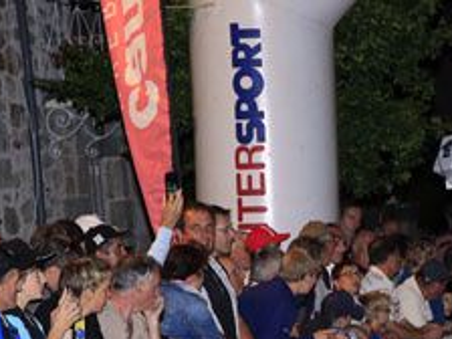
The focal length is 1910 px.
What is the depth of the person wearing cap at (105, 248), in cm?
1237.9
